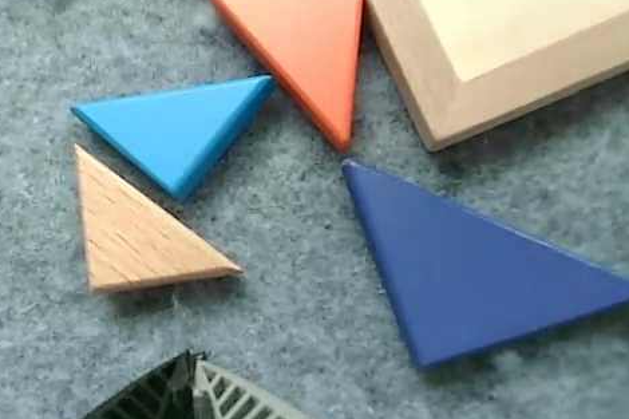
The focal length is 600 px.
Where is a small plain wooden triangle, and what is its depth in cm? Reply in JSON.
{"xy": [131, 228], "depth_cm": 13.4}
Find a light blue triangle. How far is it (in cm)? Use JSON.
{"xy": [175, 129], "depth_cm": 13.5}
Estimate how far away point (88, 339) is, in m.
0.144
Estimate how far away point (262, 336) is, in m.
0.137
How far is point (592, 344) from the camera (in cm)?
12.6
